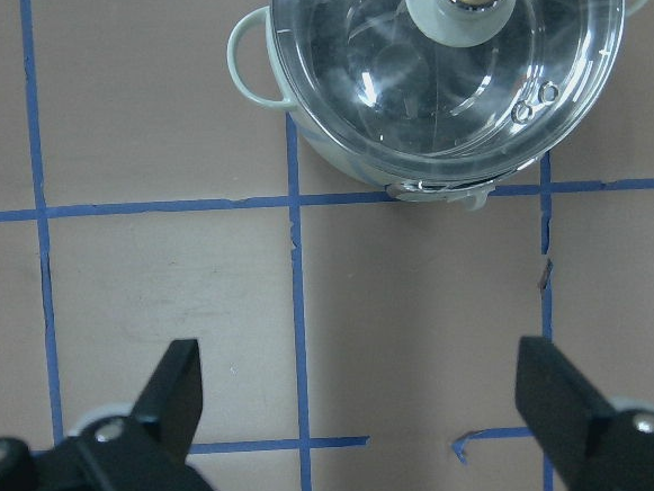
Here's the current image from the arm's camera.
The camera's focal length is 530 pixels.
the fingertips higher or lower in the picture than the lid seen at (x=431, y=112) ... lower
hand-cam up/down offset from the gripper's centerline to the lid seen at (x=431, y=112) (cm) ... 7.3 up
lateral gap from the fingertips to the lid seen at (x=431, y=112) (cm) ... 7.4 to the right
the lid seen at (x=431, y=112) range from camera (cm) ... 43.4
